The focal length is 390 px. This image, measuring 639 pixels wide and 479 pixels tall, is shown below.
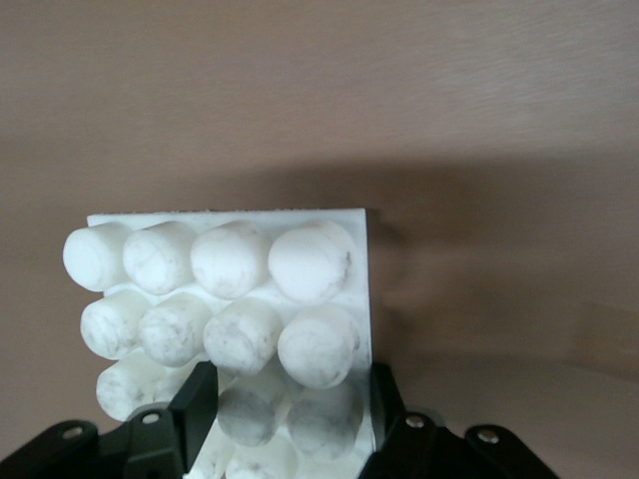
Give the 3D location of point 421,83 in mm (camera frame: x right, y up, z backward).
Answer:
(31, 50, -121)

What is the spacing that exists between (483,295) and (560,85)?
68 millimetres

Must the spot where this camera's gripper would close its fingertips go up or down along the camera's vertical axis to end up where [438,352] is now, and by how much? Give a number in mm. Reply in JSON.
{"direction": "up", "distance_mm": 19}

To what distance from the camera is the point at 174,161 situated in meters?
0.16

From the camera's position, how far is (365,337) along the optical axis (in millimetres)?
140

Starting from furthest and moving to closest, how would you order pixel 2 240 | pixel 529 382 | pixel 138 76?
1. pixel 2 240
2. pixel 138 76
3. pixel 529 382

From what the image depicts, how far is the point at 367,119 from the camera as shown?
5.09 inches

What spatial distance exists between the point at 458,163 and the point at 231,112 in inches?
3.33

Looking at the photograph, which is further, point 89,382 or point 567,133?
point 89,382

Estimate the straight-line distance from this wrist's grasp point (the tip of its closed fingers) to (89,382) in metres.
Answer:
0.13

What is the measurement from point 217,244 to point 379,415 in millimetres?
78

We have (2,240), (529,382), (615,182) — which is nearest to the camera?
(615,182)

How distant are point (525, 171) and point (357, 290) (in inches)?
2.59

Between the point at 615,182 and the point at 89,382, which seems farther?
the point at 89,382

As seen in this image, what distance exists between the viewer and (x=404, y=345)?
145mm

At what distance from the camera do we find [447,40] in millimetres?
116

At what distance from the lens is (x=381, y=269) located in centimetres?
14.0

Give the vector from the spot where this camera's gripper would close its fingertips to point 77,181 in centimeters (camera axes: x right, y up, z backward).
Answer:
(-10.4, 8.8, -1.6)

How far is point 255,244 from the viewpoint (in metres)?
0.13

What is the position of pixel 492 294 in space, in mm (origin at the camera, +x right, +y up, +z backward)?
(58, -18, -130)

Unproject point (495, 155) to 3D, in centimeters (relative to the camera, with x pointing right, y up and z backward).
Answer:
(5.4, 2.7, -11.9)

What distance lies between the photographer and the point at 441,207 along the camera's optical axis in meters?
0.13

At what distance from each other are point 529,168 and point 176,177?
13.2 centimetres

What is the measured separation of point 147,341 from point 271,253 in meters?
0.07

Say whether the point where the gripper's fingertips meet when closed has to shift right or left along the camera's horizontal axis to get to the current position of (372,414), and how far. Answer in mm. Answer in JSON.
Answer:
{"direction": "right", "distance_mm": 29}

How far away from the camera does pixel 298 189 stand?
0.14 m
